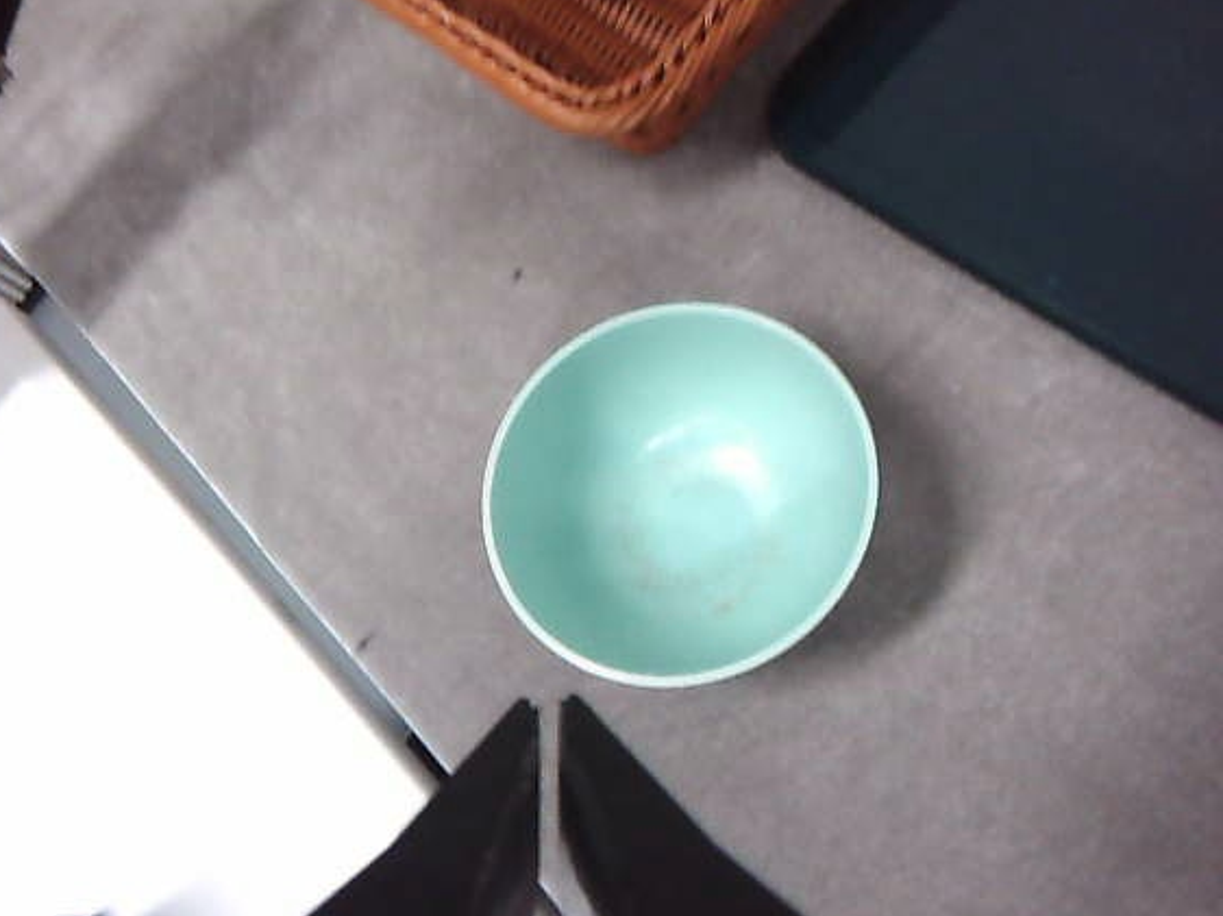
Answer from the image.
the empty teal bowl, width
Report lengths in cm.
11.9 cm
